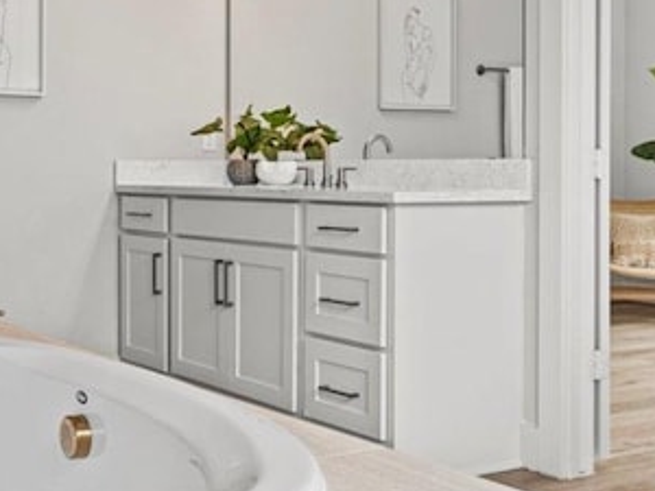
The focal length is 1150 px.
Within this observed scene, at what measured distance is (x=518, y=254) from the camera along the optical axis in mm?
3412

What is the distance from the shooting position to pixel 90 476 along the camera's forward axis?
222 centimetres

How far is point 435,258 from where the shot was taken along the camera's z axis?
3.20 meters

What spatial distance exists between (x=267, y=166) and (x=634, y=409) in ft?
5.14

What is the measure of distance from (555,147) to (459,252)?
16.1 inches

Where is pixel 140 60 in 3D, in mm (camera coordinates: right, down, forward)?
(-744, -741, 4533)

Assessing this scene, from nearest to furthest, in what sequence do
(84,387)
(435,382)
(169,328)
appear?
(84,387) → (435,382) → (169,328)

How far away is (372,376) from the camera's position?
3.18m

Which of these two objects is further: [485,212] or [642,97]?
[642,97]

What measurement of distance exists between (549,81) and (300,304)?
0.96 metres

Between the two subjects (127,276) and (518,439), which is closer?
(518,439)

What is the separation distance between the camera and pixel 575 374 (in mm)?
3320

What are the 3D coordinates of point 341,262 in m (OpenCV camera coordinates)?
(0.04, 0.05, 3.29)

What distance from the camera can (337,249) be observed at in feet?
10.9

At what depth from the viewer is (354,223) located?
3.23m

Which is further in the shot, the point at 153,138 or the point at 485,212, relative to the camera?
the point at 153,138

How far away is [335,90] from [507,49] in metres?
0.91

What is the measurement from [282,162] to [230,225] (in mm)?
391

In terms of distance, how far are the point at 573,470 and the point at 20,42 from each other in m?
2.43

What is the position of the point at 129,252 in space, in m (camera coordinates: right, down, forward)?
(-0.77, 0.03, 4.45)

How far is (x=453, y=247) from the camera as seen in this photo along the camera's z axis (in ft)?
10.6

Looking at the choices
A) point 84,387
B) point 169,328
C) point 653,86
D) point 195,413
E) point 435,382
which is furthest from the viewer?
point 653,86

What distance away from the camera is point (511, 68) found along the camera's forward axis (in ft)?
11.3
